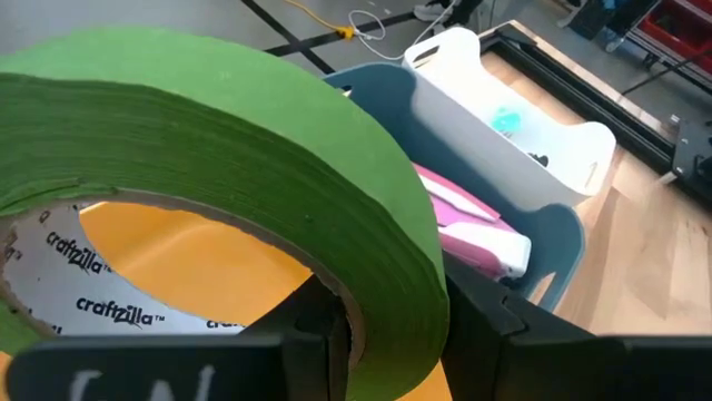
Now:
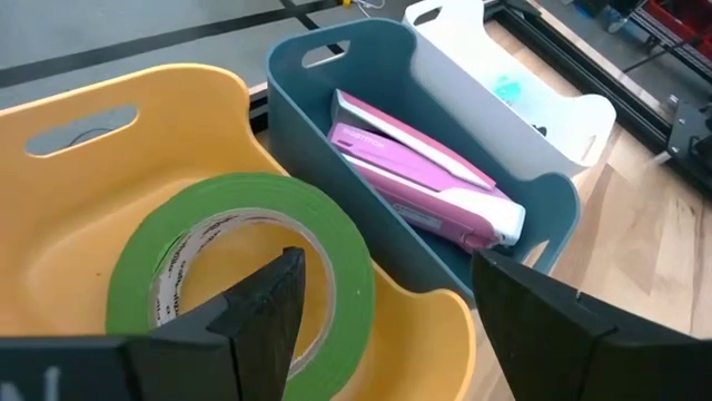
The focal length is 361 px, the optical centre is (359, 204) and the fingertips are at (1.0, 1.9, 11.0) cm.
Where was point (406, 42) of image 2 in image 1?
[407, 83]
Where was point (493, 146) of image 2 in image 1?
[495, 179]
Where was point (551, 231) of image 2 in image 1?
[557, 262]
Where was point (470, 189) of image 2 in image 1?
[474, 223]
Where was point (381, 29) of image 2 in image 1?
[382, 73]
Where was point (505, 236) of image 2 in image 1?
[512, 269]
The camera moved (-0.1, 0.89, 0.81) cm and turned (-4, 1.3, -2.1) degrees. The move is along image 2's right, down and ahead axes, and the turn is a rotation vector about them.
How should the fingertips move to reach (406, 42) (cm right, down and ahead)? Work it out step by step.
In image 1: (407, 83)
Lens distortion: small, but the shift is too small to rely on once the turn is undone
Estimated depth ≈ 28.9 cm
Right of the camera = (x − centre x) × depth / focal length = (406 − 359) × 28.9 / 361 = 3.8 cm
Down from the camera = (y − centre y) × depth / focal length = (42 − 204) × 28.9 / 361 = -13.0 cm
Offset = (right, down, depth) − fingertips = (3.8, -13.0, 28.9) − (1.0, 1.9, 11.0) = (2.8, -14.9, 17.9) cm
Between the fingers? no
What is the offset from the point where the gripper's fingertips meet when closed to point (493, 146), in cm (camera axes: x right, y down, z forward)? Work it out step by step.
In image 1: (495, 179)
Lens distortion: small
Corrected for the turn = (495, 179) rotated by (4, -1.3, 2.1) degrees = (488, 159)
Disparity in y = 159 − 146 = 13 px
Pixels from centre = 159 − 204 = -45 px
Depth = (focal length × move down − pixels from centre × move ahead) / disparity = (361 × 0.89 − (-45) × 0.81) / 13 = (321.29 − (-36.45)) / 13 = 357.74 / 13 = 27.5 cm
Right of the camera = (x − centre x) × depth / focal length = (493 − 359) × 27.5 / 361 = 10.2 cm
Down from the camera = (y − centre y) × depth / focal length = (146 − 204) × 27.5 / 361 = -4.4 cm
Offset = (right, down, depth) − fingertips = (10.2, -4.4, 27.5) − (1.0, 1.9, 11.0) = (9.2, -6.3, 16.5) cm
Between the fingers? no
